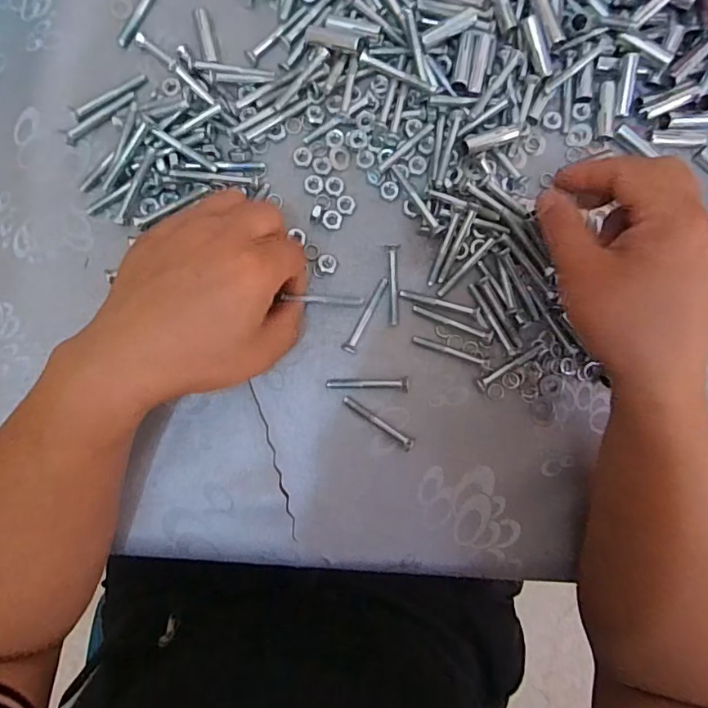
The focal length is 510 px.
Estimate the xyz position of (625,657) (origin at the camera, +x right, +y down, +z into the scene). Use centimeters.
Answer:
(16.8, 18.8, 31.4)

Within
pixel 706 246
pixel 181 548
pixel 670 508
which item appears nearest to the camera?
pixel 706 246

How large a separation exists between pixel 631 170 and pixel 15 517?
1.211ft

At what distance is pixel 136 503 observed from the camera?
33.8 centimetres

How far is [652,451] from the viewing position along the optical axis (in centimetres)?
27.1

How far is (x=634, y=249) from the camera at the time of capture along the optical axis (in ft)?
0.842

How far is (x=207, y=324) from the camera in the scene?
258 millimetres

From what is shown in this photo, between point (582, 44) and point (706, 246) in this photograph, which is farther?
point (582, 44)

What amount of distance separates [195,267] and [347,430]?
0.150 metres

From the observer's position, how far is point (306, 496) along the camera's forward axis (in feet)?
1.125

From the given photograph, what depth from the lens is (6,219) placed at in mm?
341

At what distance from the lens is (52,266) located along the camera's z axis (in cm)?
34.0

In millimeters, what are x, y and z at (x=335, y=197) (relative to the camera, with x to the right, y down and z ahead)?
(-13, -108, 352)

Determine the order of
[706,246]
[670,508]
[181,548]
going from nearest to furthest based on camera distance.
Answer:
[706,246] < [670,508] < [181,548]

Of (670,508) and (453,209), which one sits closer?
(670,508)

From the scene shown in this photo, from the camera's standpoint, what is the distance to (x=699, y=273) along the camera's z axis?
249 mm

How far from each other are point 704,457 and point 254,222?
0.272 meters

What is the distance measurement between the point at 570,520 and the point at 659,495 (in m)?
0.082

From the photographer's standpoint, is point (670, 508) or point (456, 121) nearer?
point (670, 508)

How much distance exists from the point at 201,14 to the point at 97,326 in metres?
0.234

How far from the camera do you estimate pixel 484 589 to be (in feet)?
1.758

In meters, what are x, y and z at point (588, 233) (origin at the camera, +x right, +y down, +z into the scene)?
(0.129, -0.066, 0.279)

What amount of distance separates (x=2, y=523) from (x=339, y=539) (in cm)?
19.3
